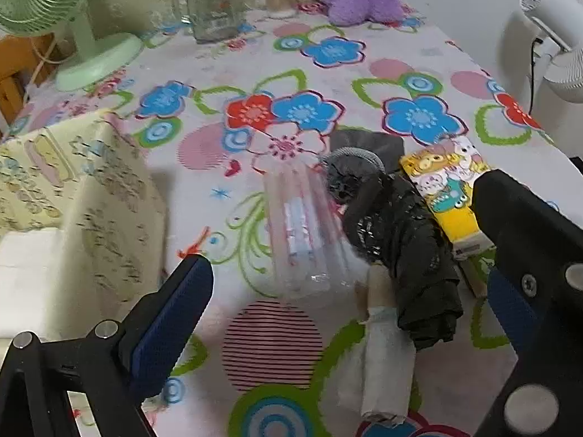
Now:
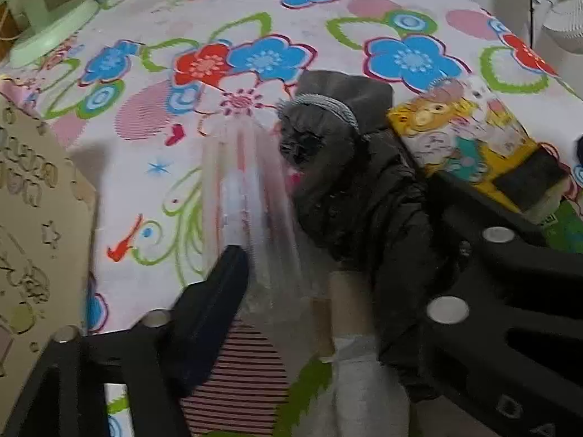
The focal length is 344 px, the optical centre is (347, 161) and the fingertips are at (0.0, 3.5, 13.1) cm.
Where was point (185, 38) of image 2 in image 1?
[232, 87]
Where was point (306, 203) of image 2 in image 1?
[352, 222]
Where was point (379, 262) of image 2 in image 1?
[398, 258]
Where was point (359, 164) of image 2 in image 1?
[386, 195]
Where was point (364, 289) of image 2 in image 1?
[389, 276]
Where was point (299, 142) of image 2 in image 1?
[343, 182]
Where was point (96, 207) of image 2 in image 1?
[166, 220]
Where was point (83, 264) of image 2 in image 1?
[159, 261]
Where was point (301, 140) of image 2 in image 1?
[345, 181]
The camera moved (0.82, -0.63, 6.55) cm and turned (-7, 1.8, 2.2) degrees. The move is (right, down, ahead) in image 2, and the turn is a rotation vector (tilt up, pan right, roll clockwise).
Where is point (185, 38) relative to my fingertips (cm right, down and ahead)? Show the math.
Match in image 1: (232, 87)
Lens distortion: too large to triangulate
Depth by eye ~ 28.3 cm
Right of the camera ~ -15.2 cm
Down from the camera ~ -11.5 cm
From the fingertips = (right, down, depth) - fingertips = (-15.2, -11.5, 28.3) - (0.0, 3.5, 13.1) = (-15.2, -15.0, 15.2) cm
If I closed now, would that point be between the fingertips? no
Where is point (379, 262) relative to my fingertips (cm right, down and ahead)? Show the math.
Match in image 1: (398, 258)
Lens distortion: small
With the camera's turn undone = (398, 258) rotated by (7, -1.8, -2.2) degrees = (389, 212)
Parallax in y = 212 - 262 = -50 px
Pixels from centre = 212 - 161 = 51 px
Depth = (focal length * move down - pixels from centre * move ahead) / parallax = (344 * (-0.63) - 51 * 6.55) / (-50) = (-216.72 - 334.05) / (-50) = -550.77 / (-50) = 11.0 cm
Right of the camera = (x - centre x) * depth / focal length = (379 - 347) * 11.0 / 344 = 1.0 cm
Down from the camera = (y - centre y) * depth / focal length = (262 - 161) * 11.0 / 344 = 3.2 cm
From the fingertips = (right, down, depth) - fingertips = (1.0, 3.2, 11.0) - (0.0, 3.5, 13.1) = (1.0, -0.3, -2.1) cm
If I closed now, would that point be between the fingertips? yes
